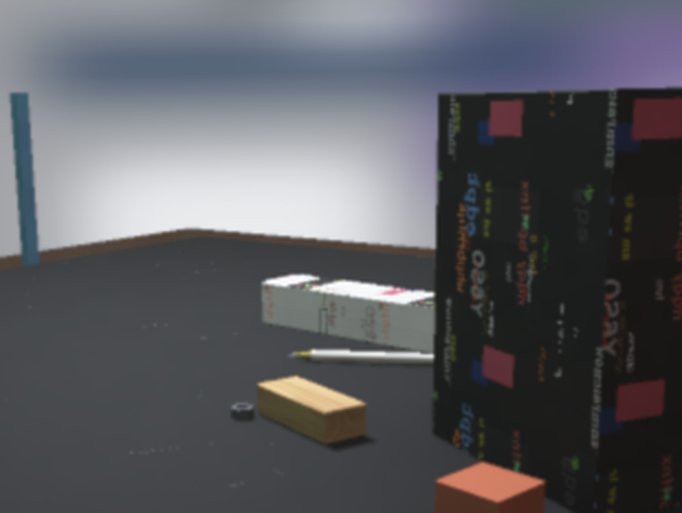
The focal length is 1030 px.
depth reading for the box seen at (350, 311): 870 mm
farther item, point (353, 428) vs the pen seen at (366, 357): the pen seen at (366, 357)
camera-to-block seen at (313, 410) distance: 611 mm
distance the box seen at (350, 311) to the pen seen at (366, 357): 87 mm
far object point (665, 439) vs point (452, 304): point (452, 304)
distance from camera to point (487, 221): 557 mm
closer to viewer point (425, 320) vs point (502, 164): point (502, 164)
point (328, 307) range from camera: 885 mm
